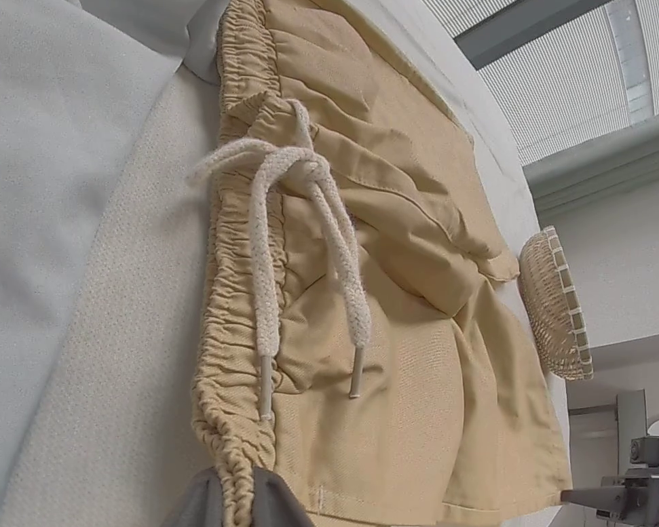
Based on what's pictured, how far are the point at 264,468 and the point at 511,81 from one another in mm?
1704

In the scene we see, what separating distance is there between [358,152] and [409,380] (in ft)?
0.409

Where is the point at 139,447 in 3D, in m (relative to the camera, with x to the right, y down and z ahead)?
(-0.059, 0.061, 0.093)

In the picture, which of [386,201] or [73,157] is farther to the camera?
[386,201]

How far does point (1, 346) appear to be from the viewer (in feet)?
0.211

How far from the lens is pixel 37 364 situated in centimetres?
7.2

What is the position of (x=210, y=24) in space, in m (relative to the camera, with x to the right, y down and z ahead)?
(-0.051, -0.119, 0.147)

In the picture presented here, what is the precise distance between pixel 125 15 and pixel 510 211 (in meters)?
0.754

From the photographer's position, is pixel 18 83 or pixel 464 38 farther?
pixel 464 38

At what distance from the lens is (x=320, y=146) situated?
0.153 m

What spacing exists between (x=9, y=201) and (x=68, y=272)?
0.029m

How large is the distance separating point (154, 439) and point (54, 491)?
0.037 meters

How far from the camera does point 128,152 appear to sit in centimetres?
11.6

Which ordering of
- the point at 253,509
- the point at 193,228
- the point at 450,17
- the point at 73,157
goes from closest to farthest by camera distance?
the point at 253,509 → the point at 73,157 → the point at 193,228 → the point at 450,17

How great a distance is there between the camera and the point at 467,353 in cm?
26.8

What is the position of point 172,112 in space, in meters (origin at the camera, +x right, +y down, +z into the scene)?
(-0.069, -0.072, 0.145)

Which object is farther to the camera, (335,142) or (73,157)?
(335,142)

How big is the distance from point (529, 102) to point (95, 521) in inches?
72.57

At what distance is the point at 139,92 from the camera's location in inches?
4.75

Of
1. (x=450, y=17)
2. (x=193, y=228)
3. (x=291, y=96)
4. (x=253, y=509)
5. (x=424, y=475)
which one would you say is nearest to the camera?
(x=253, y=509)

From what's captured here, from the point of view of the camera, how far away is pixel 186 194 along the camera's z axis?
13.9 centimetres

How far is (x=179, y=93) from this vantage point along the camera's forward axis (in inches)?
5.97

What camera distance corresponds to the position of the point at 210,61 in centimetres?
16.3
